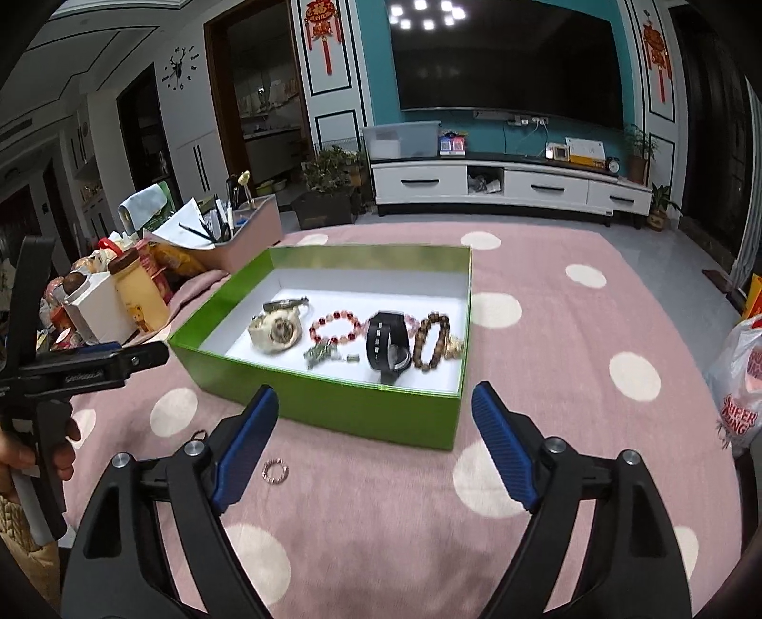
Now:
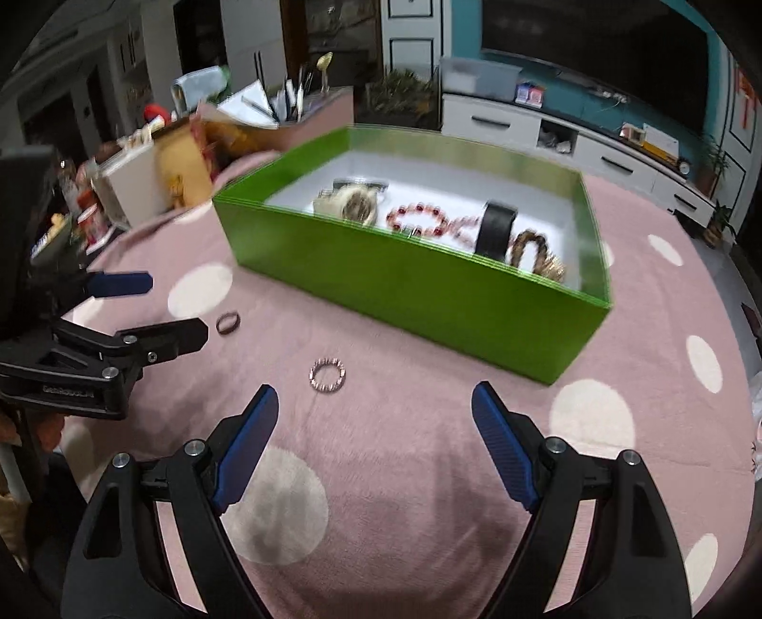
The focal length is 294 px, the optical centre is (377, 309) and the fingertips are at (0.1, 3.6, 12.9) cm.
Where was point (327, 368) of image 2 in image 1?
[274, 466]
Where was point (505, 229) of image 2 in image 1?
[388, 339]
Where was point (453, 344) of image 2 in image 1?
[366, 434]
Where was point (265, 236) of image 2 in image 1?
[212, 372]
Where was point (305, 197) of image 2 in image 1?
[242, 324]
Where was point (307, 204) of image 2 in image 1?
[243, 330]
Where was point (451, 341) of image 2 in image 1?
[364, 432]
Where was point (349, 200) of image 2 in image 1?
[274, 326]
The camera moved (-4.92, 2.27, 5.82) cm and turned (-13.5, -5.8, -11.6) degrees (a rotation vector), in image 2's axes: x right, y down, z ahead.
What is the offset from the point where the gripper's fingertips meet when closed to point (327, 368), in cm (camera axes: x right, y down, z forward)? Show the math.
In image 1: (274, 466)
Lens distortion: too large to triangulate
Depth by eye ≈ 17.7 cm
Right of the camera = (x - centre x) × depth / focal length = (327 - 377) × 17.7 / 294 = -3.0 cm
Down from the camera = (y - centre y) × depth / focal length = (368 - 309) × 17.7 / 294 = 3.6 cm
Offset = (right, down, depth) - fingertips = (-3.0, 3.6, 17.7) - (0.1, 3.6, 12.9) = (-3.1, 0.0, 4.8) cm
Would the fingertips close on that exact spot? no
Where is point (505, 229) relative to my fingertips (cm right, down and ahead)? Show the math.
In image 1: (388, 339)
Lens distortion: too large to triangulate
Depth by eye ≈ 16.8 cm
Right of the camera ≈ 8.1 cm
Down from the camera ≈ -5.0 cm
Offset = (right, down, depth) - fingertips = (8.1, -5.0, 16.8) - (0.1, 3.6, 12.9) = (8.0, -8.6, 3.9) cm
Would the fingertips close on that exact spot? no
